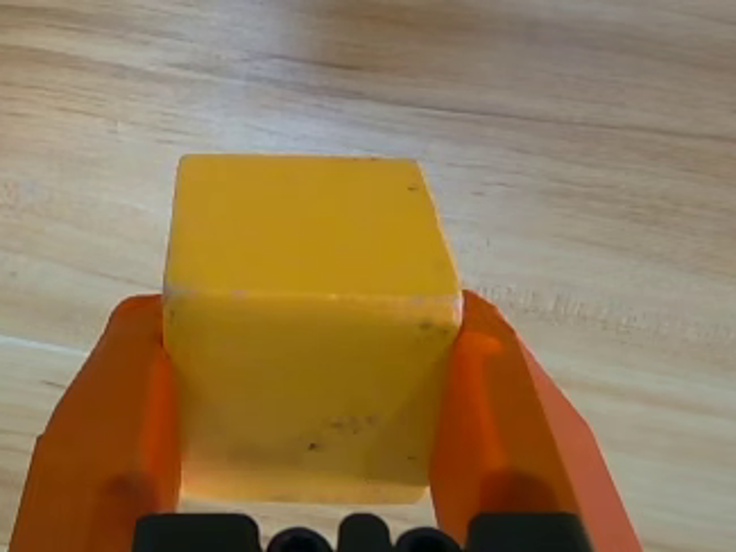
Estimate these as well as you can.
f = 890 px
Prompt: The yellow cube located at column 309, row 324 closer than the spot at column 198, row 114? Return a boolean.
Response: true

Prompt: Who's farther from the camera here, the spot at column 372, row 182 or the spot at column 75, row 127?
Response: spot at column 75, row 127

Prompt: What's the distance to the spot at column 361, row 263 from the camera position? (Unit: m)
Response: 0.129

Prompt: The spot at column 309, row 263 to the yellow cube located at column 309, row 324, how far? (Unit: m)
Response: 0.010

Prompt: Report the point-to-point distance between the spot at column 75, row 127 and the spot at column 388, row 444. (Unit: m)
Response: 0.148

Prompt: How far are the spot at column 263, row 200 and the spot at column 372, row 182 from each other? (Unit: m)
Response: 0.019

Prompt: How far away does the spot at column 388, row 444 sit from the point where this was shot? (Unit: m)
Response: 0.138

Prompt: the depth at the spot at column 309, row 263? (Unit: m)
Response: 0.128

